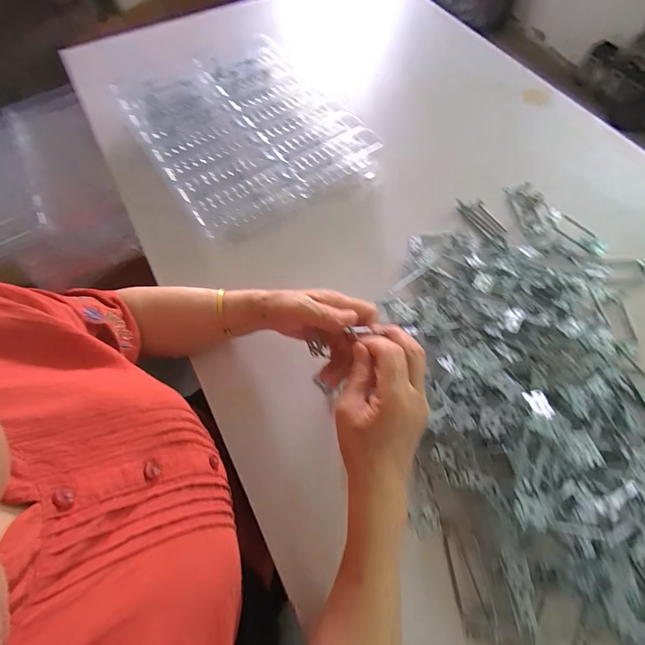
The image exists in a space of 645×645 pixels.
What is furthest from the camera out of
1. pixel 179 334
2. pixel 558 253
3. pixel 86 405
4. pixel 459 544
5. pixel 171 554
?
pixel 558 253

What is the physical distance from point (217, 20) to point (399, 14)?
526mm

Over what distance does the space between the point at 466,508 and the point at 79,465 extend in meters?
0.37

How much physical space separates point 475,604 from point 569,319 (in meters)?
0.35

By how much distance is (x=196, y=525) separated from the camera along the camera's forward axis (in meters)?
0.24

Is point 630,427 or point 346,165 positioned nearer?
point 630,427

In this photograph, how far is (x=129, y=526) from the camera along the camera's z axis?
0.21 m

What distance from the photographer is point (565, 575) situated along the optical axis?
0.32 m

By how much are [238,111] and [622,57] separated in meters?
2.10

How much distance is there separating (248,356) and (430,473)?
10.83 inches

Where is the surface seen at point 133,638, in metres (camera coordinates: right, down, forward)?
(-0.104, 0.175, 0.175)

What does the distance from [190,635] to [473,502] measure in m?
0.29

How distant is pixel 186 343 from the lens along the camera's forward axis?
16.39 inches

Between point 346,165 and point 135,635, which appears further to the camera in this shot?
point 346,165

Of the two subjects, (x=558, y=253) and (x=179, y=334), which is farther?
(x=558, y=253)

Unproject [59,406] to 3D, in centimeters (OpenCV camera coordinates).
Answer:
(-19.3, 6.2, 23.2)

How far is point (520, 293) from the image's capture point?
0.44m

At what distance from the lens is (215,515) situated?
0.26 meters

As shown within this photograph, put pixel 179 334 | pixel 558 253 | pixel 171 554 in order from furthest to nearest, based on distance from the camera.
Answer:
pixel 558 253 → pixel 179 334 → pixel 171 554

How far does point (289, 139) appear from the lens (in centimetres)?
57.8

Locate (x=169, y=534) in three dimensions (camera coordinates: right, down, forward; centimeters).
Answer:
(-11.0, 15.3, 22.7)

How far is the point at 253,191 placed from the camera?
1.701ft

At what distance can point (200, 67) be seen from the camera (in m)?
0.63
